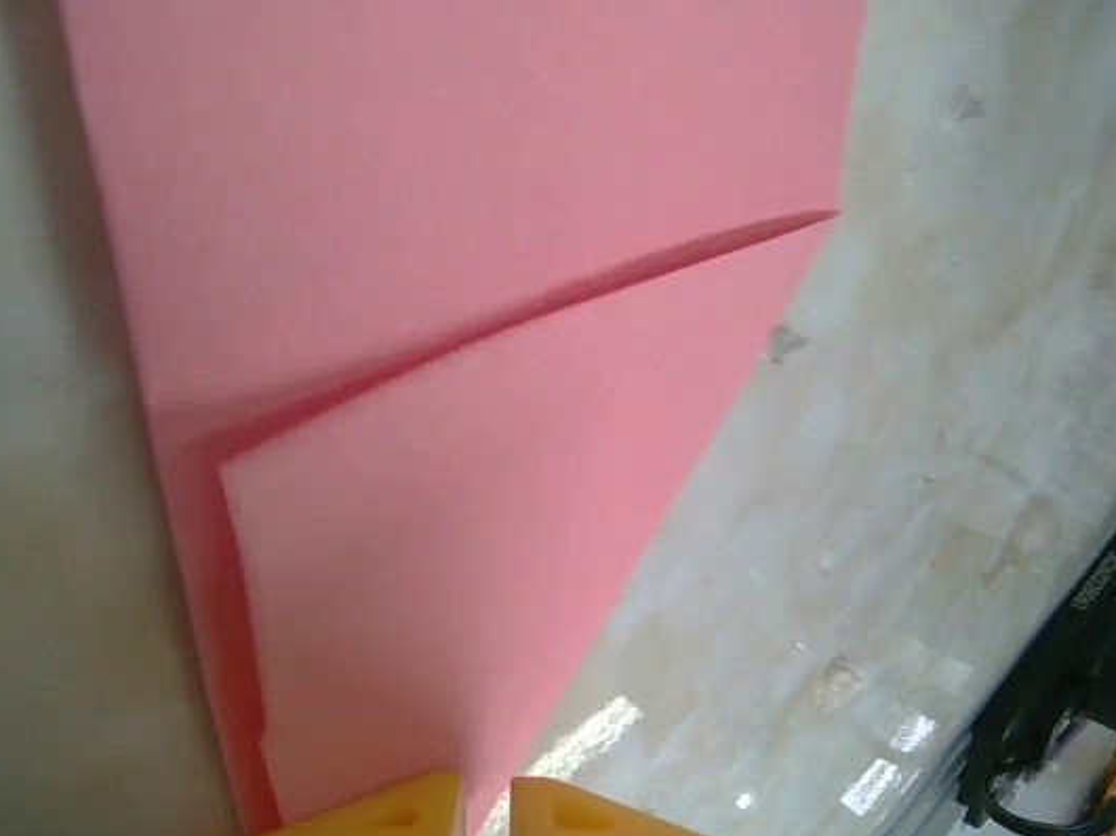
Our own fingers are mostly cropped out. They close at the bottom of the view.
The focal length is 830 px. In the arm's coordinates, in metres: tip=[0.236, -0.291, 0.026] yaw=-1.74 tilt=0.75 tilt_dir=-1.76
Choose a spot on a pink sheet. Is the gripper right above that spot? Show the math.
Pink sheet: pixel (354, 188)
Going straight down, the gripper lands at: (440, 773)
Gap right in the image ≈ -0.006 m
Gap up in the image ≈ 0.066 m
Image right, in the arm's axes = (cos(yaw), sin(yaw)) = (cos(-1.74), sin(-1.74)) = (-0.168, -0.986)
Image up, in the arm's axes = (-sin(yaw), cos(yaw)) = (0.986, -0.168)
Move = gap right × image right + gap up × image up = -0.006 × (-0.168, -0.986) + 0.066 × (0.986, -0.168) = (0.066, -0.005) m
Goal = tip + move = (0.236, -0.291) + (0.066, -0.005) = (0.302, -0.296) m
Distance to move = √(0.066² + (-0.005)²) = 0.066 m
Lined up (within 0.02 m)? 0.066 ≥ 0.02, so no
